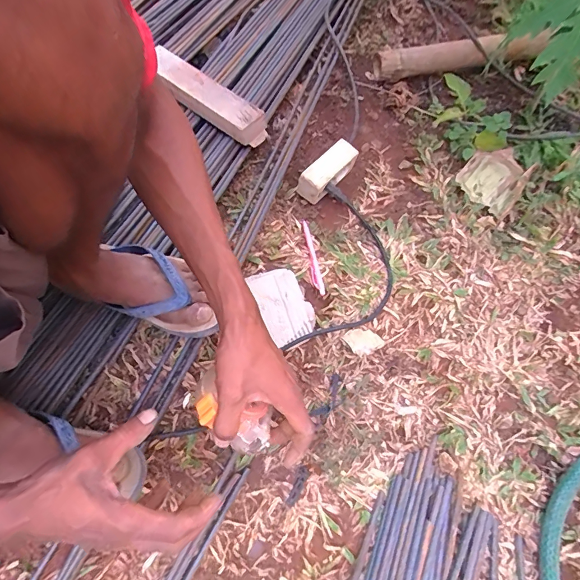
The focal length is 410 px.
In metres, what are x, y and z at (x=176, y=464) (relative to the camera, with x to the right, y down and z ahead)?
(-0.136, 0.210, 0.491)

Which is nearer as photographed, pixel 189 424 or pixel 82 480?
pixel 82 480

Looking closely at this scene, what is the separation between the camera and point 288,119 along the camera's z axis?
2.568 ft

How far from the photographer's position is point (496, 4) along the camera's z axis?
95.7 centimetres

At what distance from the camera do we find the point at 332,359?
0.561 metres

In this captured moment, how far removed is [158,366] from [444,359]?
1.293ft

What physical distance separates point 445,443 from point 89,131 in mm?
506

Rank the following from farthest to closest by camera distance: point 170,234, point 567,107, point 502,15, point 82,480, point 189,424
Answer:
1. point 502,15
2. point 567,107
3. point 189,424
4. point 170,234
5. point 82,480

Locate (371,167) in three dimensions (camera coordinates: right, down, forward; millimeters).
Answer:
(145, -219, 728)

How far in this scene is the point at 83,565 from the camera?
43.9 cm

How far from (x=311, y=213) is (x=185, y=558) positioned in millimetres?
511

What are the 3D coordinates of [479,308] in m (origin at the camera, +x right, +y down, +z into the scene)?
(0.286, 0.028, 0.614)

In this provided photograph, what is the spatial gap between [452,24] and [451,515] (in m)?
0.956

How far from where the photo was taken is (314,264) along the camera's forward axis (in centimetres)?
62.6

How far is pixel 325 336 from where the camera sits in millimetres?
571

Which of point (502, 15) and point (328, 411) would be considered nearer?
point (328, 411)

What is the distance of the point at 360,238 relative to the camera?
64.8cm

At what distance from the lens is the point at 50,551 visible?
44.8 centimetres

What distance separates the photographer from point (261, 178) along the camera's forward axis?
721 mm

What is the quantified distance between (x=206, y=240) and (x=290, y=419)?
191 millimetres

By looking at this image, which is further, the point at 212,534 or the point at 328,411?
the point at 328,411

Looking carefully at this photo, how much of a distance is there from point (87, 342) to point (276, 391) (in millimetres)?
333

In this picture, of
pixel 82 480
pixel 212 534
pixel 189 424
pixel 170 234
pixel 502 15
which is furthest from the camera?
pixel 502 15
